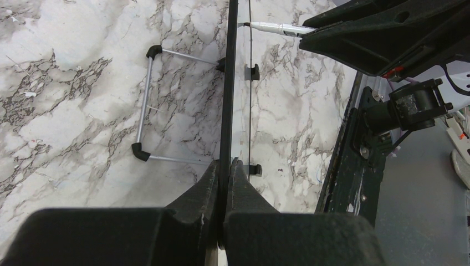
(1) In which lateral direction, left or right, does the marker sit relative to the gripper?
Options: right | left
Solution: right
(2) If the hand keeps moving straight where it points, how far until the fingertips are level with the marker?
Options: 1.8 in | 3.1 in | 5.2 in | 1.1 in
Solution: 5.2 in
